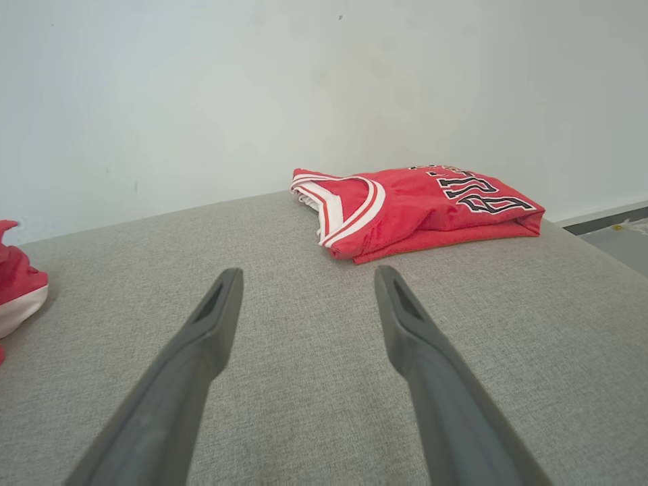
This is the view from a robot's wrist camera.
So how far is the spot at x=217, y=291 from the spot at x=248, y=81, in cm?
52.3 centimetres.
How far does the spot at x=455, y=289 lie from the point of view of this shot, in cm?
24.1 centimetres.
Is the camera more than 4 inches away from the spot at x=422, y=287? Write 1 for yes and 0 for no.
1
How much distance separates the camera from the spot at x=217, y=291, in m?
0.096 metres.
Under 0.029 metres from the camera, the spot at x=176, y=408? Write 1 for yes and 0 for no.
0
